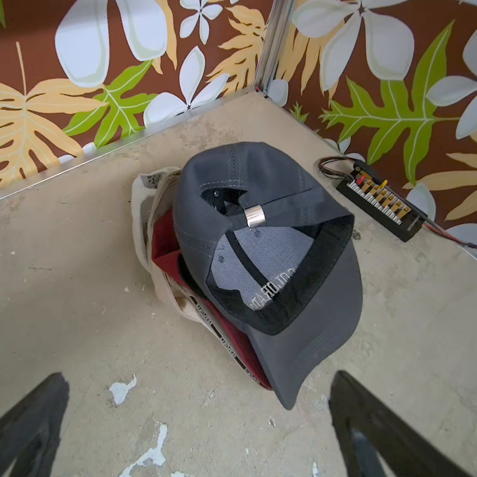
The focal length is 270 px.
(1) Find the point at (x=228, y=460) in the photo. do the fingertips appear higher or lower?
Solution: higher
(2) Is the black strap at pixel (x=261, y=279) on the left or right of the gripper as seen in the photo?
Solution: right
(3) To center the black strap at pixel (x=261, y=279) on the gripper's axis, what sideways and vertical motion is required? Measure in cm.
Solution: right by 7.1 / down by 9.8
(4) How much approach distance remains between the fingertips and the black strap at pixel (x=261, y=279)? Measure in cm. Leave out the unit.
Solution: 20.1
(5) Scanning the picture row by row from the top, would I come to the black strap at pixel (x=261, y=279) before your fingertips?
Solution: yes
